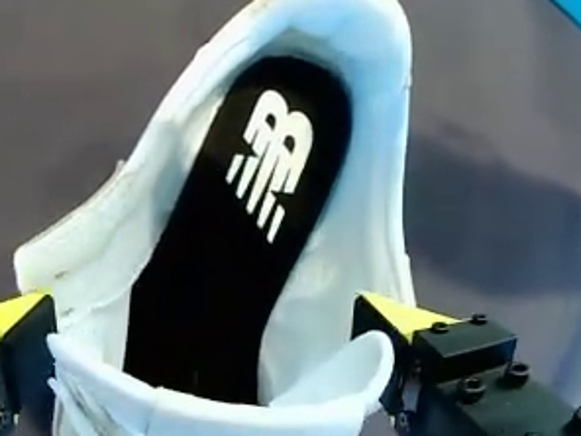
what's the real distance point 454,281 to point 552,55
257 mm
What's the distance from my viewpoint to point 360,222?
158 mm
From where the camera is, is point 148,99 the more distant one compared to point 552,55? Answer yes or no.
no
